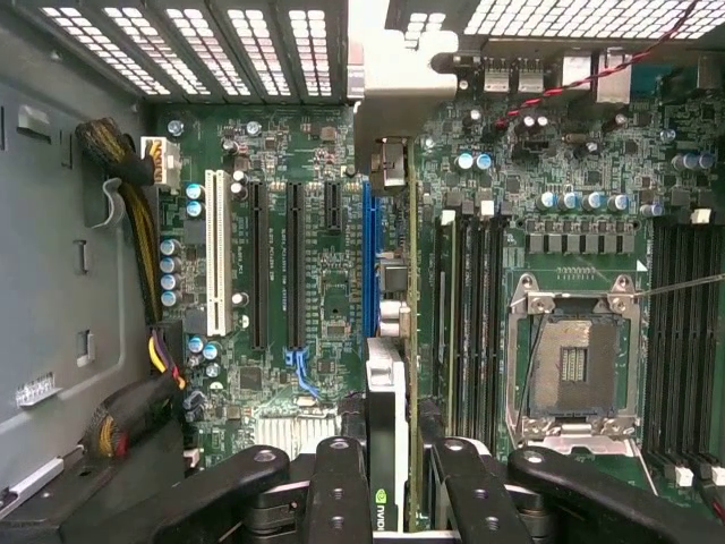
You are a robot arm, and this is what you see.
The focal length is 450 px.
Report the depth value at pixel (261, 302). [centimeters] A rough figure will do. Spell it out.
Twenty-four centimetres
Say the depth of the green motherboard located at (329, 282). [centimeters] A rough figure will do. Spell it out.
Twenty-five centimetres
From this vantage point, how far off is the gpu located at (386, 419) in centimeters? A rough figure will do. Spell it out.
Thirteen centimetres
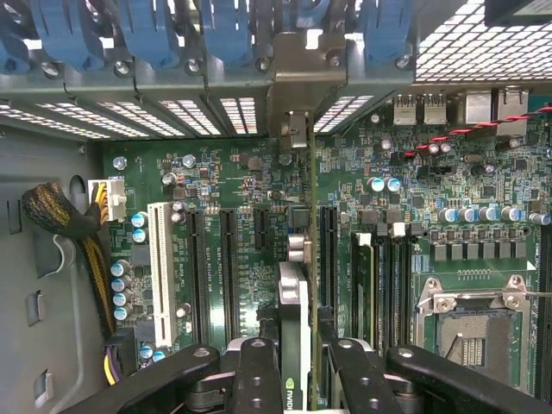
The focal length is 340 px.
Report the depth value at the bare silver CPU socket located at (467, 332). [centimeters] A rough figure will do. Spell it out.
Twenty-two centimetres
Say the depth of the silver metal bracket located at (297, 65). [centimeters] A rough figure will do. Spell it out.
Ten centimetres
From this vantage point, how far off is the green motherboard located at (259, 189) in centimeters? A rough figure will do. Spell it out.
Twenty-one centimetres
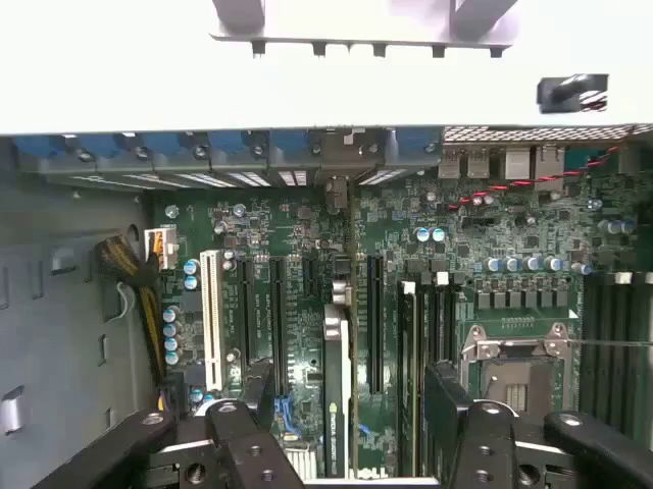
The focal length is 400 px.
Report the depth value at pixel (263, 225). [centimeters] A rough figure will do. Spell it out.
Twenty-five centimetres
Say the depth of the green motherboard located at (481, 233). [centimeters] A rough figure will do. Spell it out.
Twenty-six centimetres
From this vantage point, how far off is pixel (54, 222) in centimeters? A rough figure will do. Spell it out.
Sixteen centimetres
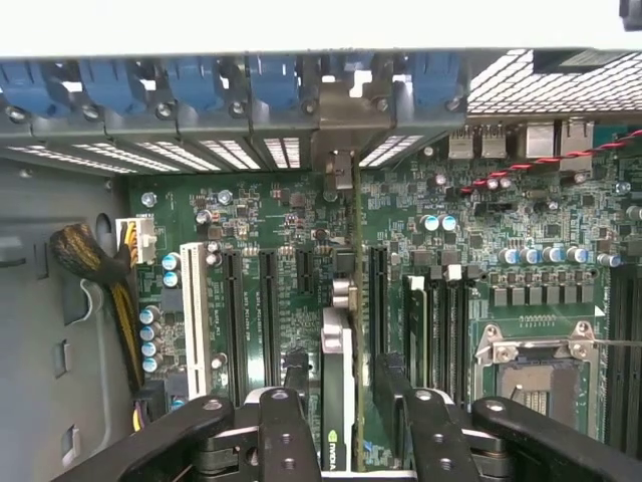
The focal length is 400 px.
Report the depth value at the motherboard located at (261, 216). [centimeters] A rough figure will do. Spell it out.
Twenty-two centimetres
Say the depth of pixel (231, 250). [centimeters] A rough figure will do. Spell it out.
Twenty-two centimetres
From this vantage point, how far off is pixel (181, 439) in centimeters? A rough figure will do. Spell it out.
Nine centimetres
